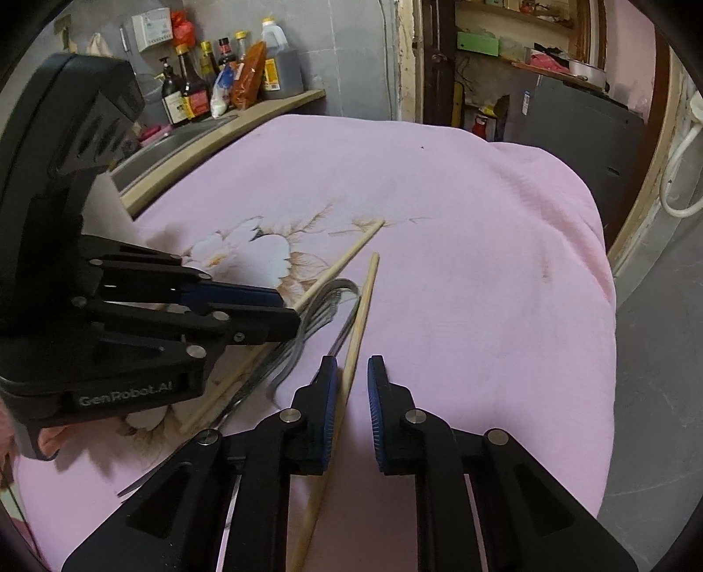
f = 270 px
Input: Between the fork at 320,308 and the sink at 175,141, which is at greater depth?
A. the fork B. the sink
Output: B
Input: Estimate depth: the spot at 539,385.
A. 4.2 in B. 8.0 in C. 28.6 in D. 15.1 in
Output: A
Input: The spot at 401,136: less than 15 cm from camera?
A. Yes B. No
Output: B
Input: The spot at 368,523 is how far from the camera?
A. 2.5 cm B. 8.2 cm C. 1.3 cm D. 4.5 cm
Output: B
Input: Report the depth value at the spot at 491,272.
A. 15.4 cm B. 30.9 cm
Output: A
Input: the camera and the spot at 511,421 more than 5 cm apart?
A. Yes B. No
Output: A
